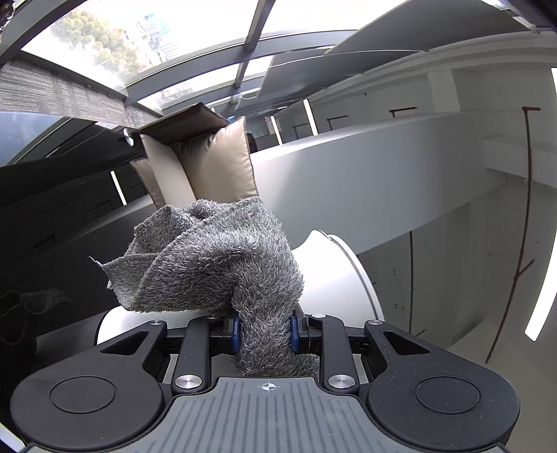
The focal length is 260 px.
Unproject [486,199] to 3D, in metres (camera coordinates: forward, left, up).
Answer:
(2.363, -2.800, 0.566)

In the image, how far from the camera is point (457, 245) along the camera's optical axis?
3.109 metres

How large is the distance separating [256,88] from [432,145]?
2406 millimetres

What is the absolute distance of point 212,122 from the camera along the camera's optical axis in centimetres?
104.5

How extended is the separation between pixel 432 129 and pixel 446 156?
307 mm

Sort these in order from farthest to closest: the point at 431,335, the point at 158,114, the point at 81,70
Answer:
1. the point at 431,335
2. the point at 158,114
3. the point at 81,70

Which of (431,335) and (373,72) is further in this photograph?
(431,335)

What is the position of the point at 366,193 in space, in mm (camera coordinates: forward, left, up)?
(1863, -769, 385)

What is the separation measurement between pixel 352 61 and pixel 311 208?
80.67 inches

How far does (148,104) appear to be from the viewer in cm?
225.3

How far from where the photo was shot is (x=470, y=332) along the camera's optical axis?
110.41 inches

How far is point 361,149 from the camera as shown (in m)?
1.738

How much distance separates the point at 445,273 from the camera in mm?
3554

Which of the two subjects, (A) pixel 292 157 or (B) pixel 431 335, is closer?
(A) pixel 292 157

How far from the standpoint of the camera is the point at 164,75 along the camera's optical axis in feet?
5.260

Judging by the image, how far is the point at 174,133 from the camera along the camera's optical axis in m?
0.939

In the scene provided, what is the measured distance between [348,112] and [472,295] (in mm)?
4389
